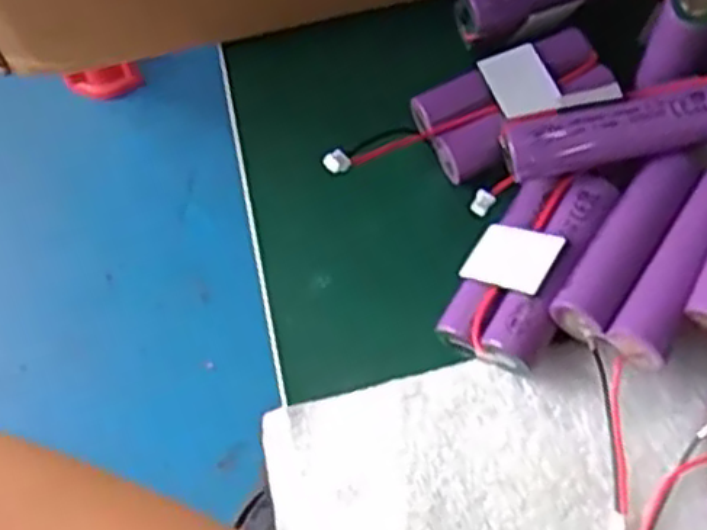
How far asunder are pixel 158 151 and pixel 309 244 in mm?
966

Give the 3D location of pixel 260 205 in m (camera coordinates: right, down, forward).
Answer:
(-0.034, -0.022, 0.347)

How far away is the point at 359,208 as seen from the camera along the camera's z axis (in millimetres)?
334

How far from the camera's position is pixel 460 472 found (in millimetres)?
282

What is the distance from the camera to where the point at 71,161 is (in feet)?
4.063

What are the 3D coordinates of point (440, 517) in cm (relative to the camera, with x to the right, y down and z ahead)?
(2.5, 7.4, 27.6)

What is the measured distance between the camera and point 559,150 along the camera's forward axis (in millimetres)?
283

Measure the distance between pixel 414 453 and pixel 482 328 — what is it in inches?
1.70

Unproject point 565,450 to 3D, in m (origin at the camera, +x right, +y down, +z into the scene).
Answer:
(0.062, 0.055, 0.276)

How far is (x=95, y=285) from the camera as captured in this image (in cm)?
121.4

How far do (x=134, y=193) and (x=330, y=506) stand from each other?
101.9cm

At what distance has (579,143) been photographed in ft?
0.926

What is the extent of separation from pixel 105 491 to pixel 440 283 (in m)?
0.120

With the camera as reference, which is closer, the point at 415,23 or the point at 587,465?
the point at 587,465

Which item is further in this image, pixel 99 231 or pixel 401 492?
pixel 99 231

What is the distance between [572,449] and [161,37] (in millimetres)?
209

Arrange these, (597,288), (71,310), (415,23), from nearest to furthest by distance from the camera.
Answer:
(597,288)
(415,23)
(71,310)

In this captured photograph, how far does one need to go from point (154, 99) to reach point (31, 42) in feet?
3.062

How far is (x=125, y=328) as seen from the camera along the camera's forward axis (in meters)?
1.212

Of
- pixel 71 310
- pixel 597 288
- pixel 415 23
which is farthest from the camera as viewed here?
pixel 71 310

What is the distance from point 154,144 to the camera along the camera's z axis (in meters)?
1.254

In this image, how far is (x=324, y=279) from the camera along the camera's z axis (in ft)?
1.056
